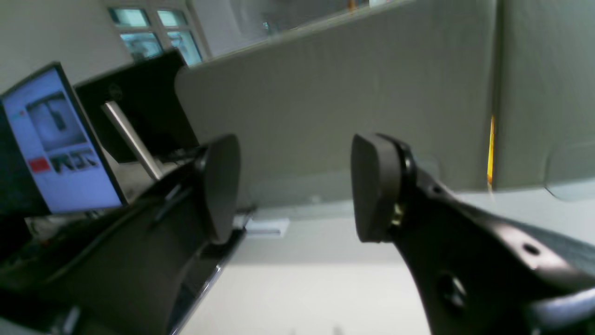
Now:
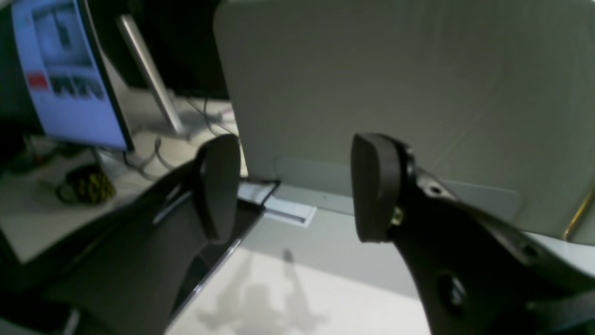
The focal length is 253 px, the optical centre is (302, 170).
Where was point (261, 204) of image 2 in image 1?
[243, 228]
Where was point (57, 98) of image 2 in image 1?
[58, 176]
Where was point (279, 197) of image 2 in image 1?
[257, 219]
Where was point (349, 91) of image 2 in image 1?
[288, 116]
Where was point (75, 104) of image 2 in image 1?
[75, 177]
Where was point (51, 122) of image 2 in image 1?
[53, 198]
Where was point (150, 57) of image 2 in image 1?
[134, 131]
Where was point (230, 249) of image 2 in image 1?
[218, 268]
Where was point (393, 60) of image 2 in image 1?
[311, 86]
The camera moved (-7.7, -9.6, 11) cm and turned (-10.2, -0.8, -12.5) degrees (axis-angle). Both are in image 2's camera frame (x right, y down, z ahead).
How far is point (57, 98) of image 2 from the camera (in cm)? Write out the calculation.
In image 1: (58, 176)
Lens distortion: small
Without the rotation = (58, 176) rotated by (10.2, 0.8, 12.5) degrees = (67, 77)
Disparity in y = 77 - 98 = -21 px
Pixels from centre = 77 - 170 = -93 px
Depth = (focal length · move down - pixels from centre · move ahead) / disparity = (253 · (-9.6) - (-93) · 11) / (-21) = (-2428.8 - (-1023)) / (-21) = -1405.8 / (-21) = 66.9 cm
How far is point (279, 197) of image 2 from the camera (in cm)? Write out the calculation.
In image 1: (257, 219)
Lens distortion: small
Without the rotation = (257, 219) rotated by (10.2, 0.8, 12.5) degrees = (257, 163)
Disparity in y = 163 - 197 = -34 px
Pixels from centre = 163 - 170 = -7 px
Depth = (focal length · move down - pixels from centre · move ahead) / disparity = (253 · (-9.6) - (-7) · 11) / (-34) = (-2428.8 - (-77)) / (-34) = -2351.8 / (-34) = 69.2 cm
